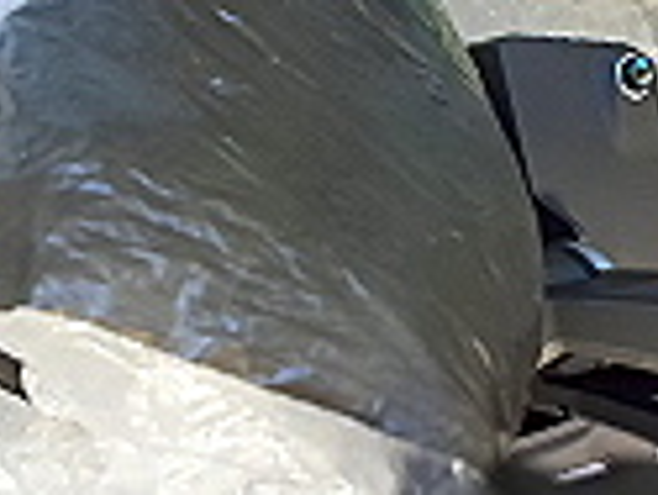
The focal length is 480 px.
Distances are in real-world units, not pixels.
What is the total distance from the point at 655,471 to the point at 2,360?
0.246 metres

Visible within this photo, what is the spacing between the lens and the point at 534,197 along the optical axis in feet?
1.518

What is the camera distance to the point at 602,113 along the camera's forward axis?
0.534 m

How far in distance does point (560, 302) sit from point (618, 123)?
0.393 metres

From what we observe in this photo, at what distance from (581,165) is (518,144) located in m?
0.086

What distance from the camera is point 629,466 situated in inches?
6.61

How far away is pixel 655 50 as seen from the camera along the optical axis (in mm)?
985

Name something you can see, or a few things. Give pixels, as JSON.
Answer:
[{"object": "dark trash bag", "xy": [265, 197]}]

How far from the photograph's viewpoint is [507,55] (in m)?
0.503

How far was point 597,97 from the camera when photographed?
534 millimetres

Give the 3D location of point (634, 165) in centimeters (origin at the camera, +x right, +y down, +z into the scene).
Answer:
(35.1, -9.4, 53.2)

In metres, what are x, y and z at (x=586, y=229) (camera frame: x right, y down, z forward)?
(0.265, -0.019, 0.478)

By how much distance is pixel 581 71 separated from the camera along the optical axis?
52.9 cm

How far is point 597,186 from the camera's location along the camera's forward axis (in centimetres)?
50.2

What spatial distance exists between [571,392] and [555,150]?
0.316 metres
